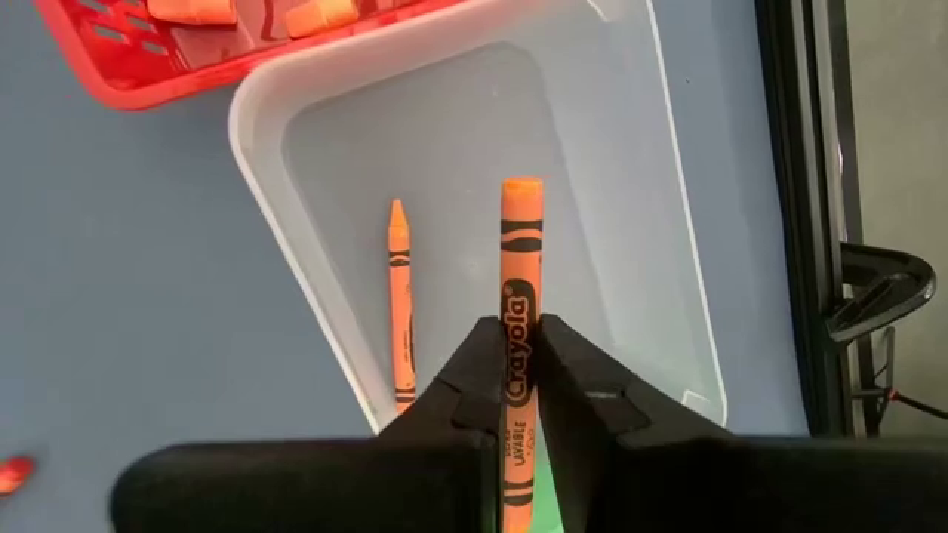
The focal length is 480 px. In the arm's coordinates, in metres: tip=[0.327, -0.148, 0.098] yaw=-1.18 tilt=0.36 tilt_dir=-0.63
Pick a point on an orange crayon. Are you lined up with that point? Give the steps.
Orange crayon: pixel (520, 252)
Going straight down, the gripper lands at: (427, 270)
Offset right in the image: about -0.005 m, ignoring height (the point only appears right of the landing spot because of the viewpoint)
Offset up in the image: about 0.023 m
Image right, in the arm's axes = (cos(yaw), sin(yaw)) = (cos(-1.18), sin(-1.18)) = (0.381, -0.925)
Image up, in the arm's axes = (-sin(yaw), cos(yaw)) = (0.925, 0.381)
Move = offset right * image right + offset up * image up = -0.005 * (0.381, -0.925) + 0.023 * (0.925, 0.381) = (0.019, 0.013) m
Target = tip + move = (0.327, -0.148) + (0.019, 0.013) = (0.346, -0.135) m
Length of the move = sqrt(0.019^2 + 0.013^2) = 0.023 m
Lined up (within 0.02 m)? 0.023 >= 0.02, so no
